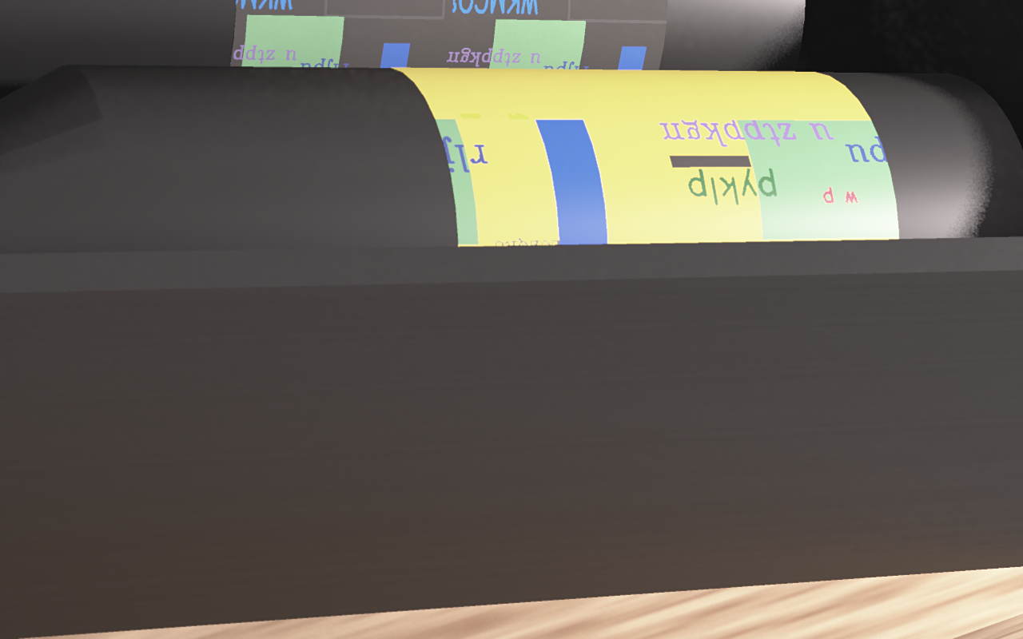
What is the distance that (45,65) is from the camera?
678 millimetres

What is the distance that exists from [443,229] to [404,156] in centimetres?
1.9

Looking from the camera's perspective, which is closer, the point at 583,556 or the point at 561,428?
the point at 561,428

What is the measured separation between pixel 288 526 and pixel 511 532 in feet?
0.187

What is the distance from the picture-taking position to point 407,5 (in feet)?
2.326

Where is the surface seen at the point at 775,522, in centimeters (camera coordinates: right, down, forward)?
(6.4, 4.9, 70.1)

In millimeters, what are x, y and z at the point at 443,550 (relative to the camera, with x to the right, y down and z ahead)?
(-16, 53, 668)

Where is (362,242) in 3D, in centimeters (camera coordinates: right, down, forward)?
(-3.3, -1.7, 64.2)

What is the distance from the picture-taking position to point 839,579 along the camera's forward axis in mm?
732

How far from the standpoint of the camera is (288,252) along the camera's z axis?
1.905 ft

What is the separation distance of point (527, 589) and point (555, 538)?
0.020m

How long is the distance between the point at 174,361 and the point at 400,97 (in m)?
0.110

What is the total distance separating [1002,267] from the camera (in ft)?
2.110

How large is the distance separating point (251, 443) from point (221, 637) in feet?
0.227

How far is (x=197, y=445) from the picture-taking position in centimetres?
60.8

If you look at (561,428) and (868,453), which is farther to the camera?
(868,453)

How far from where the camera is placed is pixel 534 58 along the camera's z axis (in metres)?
0.727

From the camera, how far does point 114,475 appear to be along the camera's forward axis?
60.8 cm

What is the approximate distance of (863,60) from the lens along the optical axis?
83.1 cm

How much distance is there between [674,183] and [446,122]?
0.056 metres
